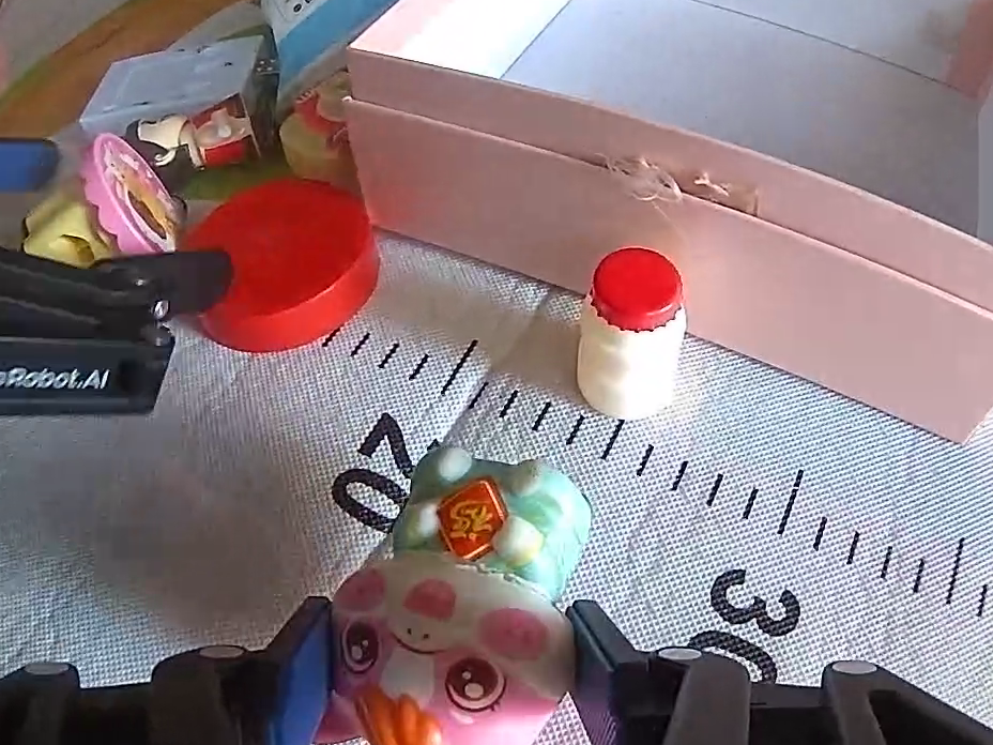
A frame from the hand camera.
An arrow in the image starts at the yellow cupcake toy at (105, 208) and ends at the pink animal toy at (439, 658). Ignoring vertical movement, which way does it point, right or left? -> right
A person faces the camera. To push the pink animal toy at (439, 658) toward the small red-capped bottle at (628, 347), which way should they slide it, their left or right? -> left
